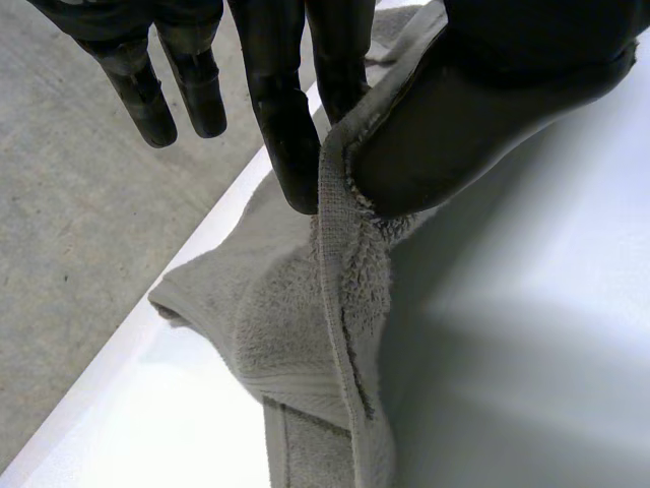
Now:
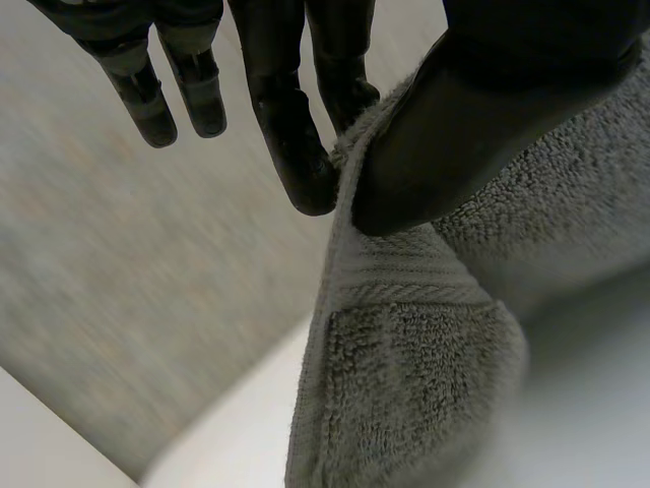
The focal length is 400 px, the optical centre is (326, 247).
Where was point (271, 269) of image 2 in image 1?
[66, 265]
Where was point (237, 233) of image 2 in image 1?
[4, 230]
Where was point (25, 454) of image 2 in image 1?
out of view
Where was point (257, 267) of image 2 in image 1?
[45, 267]
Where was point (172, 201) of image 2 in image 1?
out of view
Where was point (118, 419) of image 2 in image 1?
out of view
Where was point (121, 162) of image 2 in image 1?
out of view
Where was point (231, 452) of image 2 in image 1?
out of view
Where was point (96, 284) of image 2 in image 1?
out of view
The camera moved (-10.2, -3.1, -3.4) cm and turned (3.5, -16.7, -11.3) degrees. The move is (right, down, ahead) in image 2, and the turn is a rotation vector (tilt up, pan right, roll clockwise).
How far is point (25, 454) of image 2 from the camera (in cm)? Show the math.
Same point in image 1: out of view, so can't triangulate
Depth ≈ 44.9 cm
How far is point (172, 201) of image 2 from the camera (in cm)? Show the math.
Same point in image 1: out of view, so can't triangulate
Depth ≈ 62.1 cm
